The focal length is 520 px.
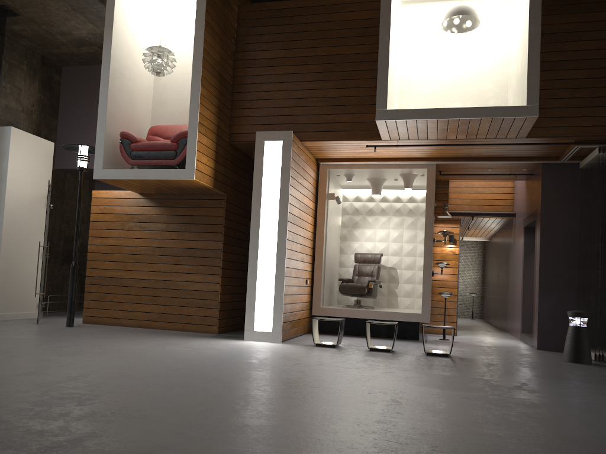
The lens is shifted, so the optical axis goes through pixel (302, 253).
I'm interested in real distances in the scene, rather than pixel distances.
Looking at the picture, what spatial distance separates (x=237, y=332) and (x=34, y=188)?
442cm

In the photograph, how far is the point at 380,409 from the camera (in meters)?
3.72

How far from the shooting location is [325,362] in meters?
5.82

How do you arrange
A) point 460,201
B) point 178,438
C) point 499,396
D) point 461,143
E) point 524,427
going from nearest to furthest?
1. point 178,438
2. point 524,427
3. point 499,396
4. point 461,143
5. point 460,201

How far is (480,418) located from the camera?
3.61 m

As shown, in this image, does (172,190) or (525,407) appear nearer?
(525,407)

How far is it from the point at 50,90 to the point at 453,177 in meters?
8.18

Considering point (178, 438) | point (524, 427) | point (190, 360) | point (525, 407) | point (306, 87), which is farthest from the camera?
point (306, 87)

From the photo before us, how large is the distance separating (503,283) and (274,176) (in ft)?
24.4

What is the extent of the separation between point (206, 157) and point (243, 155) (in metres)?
1.53

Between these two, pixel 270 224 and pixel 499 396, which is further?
pixel 270 224

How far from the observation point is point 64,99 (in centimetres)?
1077

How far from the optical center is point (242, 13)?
335 inches

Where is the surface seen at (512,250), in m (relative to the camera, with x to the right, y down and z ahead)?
(4.56, -0.05, 11.39)

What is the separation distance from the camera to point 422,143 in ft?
25.9

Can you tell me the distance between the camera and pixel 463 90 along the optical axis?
8.36m

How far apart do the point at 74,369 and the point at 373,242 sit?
280 inches

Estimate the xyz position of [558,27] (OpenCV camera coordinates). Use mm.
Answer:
(3584, -3163, 7339)

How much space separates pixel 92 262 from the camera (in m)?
8.87

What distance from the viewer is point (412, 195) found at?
415 inches

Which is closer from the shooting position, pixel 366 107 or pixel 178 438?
pixel 178 438

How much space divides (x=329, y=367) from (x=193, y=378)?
1.57 meters

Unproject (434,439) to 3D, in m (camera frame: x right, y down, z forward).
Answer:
(0.76, 1.08, 3.04)
